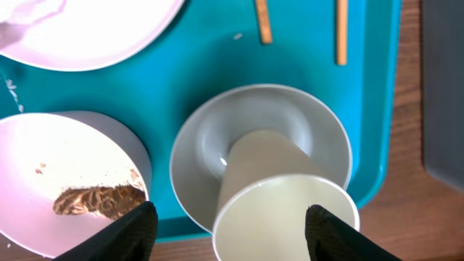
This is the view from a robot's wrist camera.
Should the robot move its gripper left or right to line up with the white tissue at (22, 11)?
left
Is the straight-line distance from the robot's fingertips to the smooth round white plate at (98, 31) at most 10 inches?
yes
